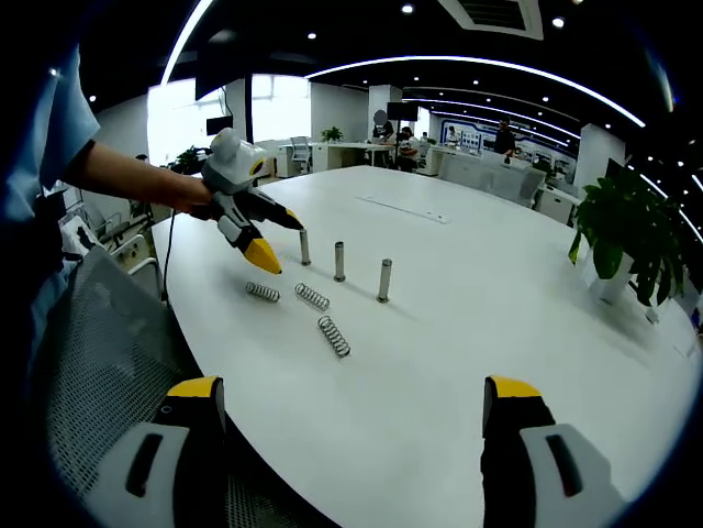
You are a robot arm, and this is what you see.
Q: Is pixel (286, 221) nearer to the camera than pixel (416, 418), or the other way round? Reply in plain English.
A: Closer: pixel (416, 418)
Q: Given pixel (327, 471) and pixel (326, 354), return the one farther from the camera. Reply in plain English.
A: I'd go with pixel (326, 354).
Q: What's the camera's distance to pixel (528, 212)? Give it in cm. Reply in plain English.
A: Maybe 76cm.
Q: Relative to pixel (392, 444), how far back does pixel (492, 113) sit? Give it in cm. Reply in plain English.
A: Roughly 433cm.
